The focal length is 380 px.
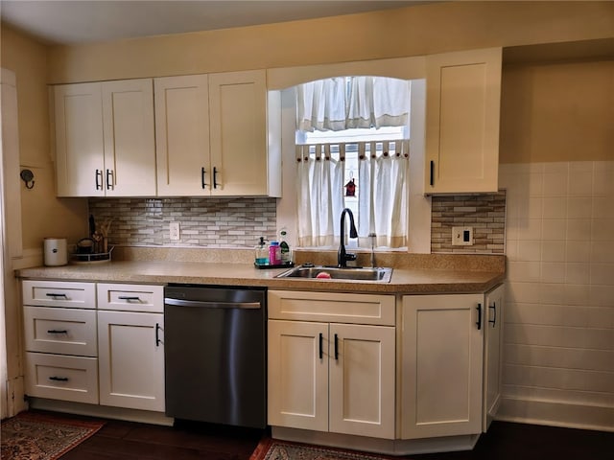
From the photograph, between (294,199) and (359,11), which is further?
(294,199)

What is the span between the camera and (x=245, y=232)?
2.66 m

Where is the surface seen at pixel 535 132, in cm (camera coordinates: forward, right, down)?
(225, 135, -57)

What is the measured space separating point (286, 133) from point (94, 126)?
129 centimetres

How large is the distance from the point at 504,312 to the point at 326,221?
4.05 ft

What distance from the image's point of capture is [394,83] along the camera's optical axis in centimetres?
240

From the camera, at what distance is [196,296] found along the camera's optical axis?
208cm

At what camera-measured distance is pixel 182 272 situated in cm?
222

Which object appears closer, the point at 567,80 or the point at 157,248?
the point at 567,80

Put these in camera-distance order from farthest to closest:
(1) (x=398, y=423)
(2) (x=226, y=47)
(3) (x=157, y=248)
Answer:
(3) (x=157, y=248)
(2) (x=226, y=47)
(1) (x=398, y=423)

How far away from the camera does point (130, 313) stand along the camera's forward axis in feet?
7.23

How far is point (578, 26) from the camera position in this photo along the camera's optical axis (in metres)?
1.94

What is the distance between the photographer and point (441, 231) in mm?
2367

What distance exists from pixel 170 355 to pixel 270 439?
0.73m

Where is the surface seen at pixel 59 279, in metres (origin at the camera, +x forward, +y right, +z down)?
(2.30, -1.50, 0.30)

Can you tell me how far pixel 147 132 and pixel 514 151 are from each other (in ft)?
7.52

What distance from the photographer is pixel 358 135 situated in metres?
2.52

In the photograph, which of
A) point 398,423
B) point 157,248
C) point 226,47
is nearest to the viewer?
point 398,423

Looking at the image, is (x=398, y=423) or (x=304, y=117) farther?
(x=304, y=117)

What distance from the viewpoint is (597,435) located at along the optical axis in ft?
7.05

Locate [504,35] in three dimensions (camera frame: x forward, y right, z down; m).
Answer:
(2.01, 1.04, -1.03)

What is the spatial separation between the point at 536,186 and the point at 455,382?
48.9 inches

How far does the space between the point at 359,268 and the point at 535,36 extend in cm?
157
